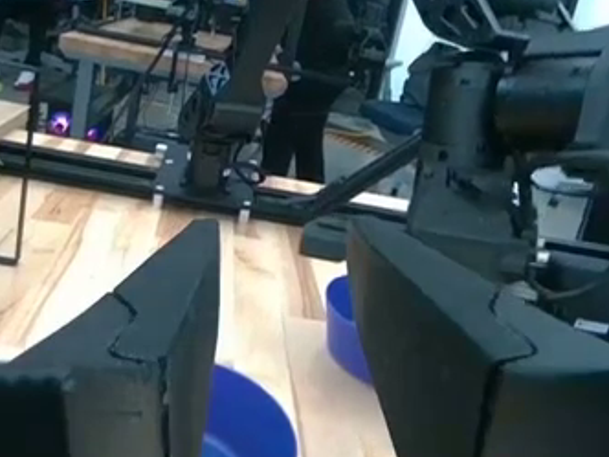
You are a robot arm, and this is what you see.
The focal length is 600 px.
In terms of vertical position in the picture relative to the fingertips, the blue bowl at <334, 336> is further down.
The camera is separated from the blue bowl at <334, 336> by 50 centimetres.
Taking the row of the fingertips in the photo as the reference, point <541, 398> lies below it.
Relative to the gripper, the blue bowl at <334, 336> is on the right.
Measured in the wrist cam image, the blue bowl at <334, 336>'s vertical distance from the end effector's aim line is 27 centimetres down.
